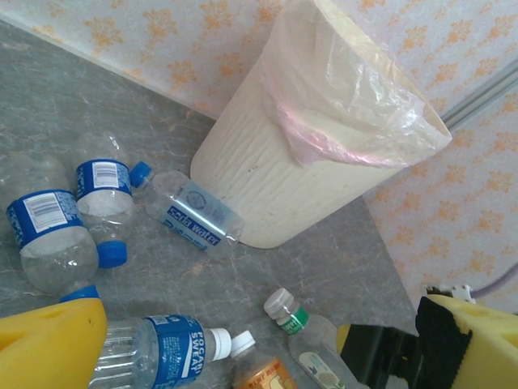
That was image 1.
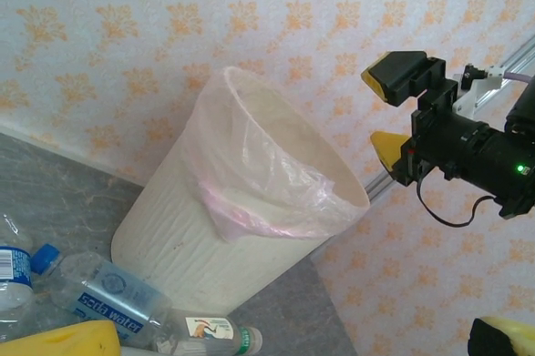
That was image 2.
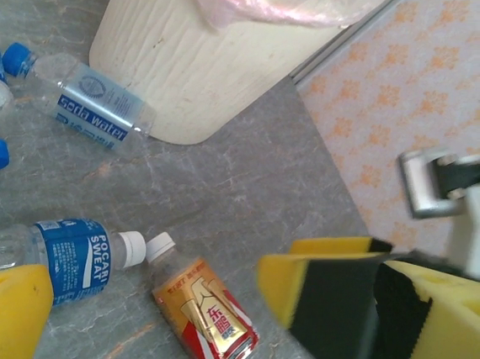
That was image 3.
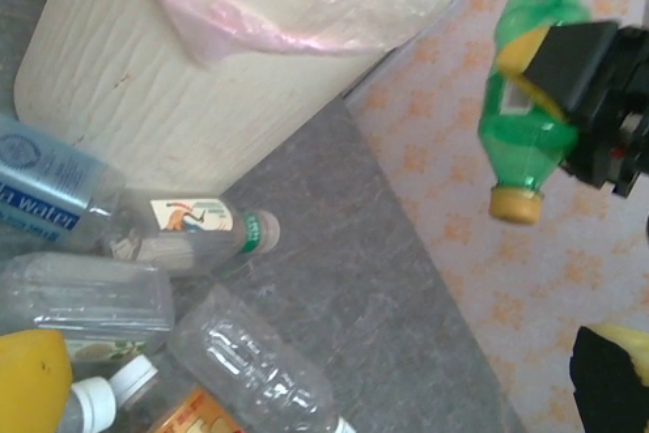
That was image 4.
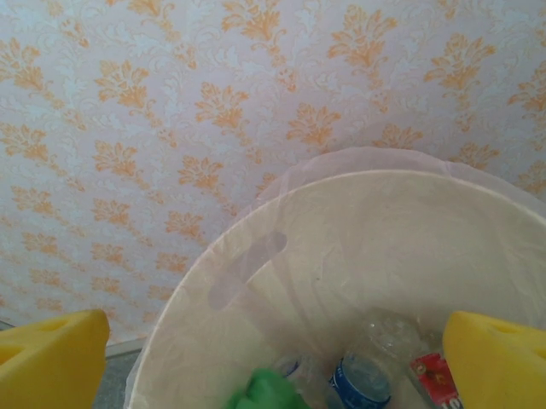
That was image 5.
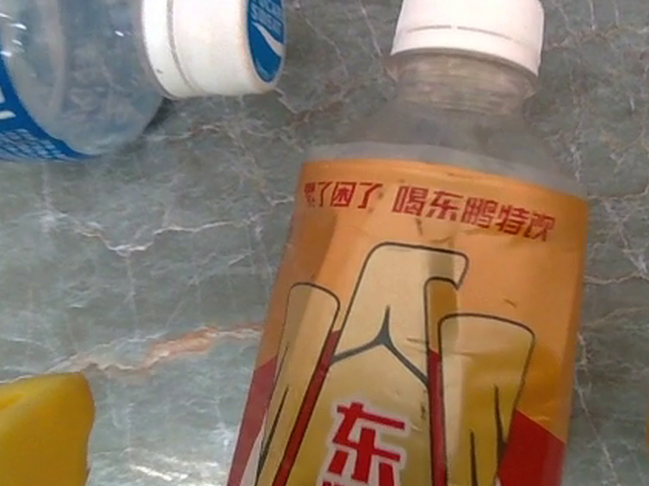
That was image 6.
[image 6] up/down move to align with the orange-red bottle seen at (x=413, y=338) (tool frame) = 0.4 inches up.
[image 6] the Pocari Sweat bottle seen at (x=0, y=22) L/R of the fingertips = Left.
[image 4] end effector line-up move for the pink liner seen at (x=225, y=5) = 2.1 inches left, 0.9 inches up.
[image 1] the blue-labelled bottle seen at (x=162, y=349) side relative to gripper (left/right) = Left.
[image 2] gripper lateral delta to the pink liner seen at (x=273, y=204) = 0.7 inches left.
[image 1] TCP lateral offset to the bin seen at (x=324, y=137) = 2.7 inches right.
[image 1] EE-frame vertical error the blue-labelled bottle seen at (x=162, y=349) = 6.4 inches down.
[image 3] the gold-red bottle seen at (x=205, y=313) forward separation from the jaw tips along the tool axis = 5.0 inches.
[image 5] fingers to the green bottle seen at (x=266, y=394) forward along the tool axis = 4.5 inches.
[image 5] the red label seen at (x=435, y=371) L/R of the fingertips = Right.
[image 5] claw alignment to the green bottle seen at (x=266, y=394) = 0.4 inches left, 7.9 inches down.
